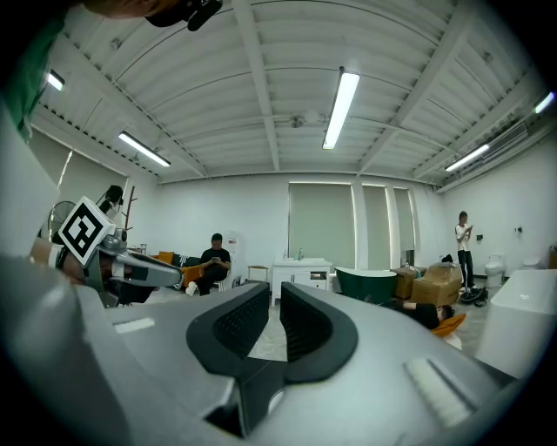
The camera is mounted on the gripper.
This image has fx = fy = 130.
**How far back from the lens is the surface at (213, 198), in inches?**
120.1 inches

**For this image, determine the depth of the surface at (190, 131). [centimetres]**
172.7 centimetres

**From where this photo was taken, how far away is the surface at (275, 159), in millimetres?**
2416 millimetres

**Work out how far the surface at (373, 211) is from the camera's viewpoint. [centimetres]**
265.9 centimetres

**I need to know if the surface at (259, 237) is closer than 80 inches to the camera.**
No

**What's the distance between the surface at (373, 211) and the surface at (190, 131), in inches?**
158.6 inches

